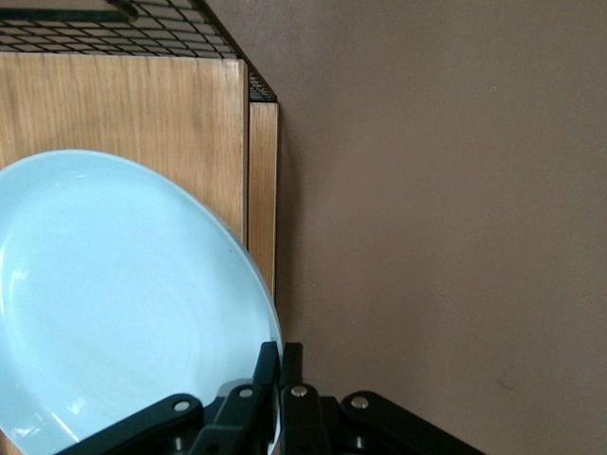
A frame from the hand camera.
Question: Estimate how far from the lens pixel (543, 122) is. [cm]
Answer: 33.0

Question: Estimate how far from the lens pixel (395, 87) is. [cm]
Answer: 32.8

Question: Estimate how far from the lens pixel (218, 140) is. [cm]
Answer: 18.6

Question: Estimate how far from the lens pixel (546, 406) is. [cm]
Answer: 39.1

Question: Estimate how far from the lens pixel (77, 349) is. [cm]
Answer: 19.7

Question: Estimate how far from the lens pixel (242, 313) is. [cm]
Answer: 17.7

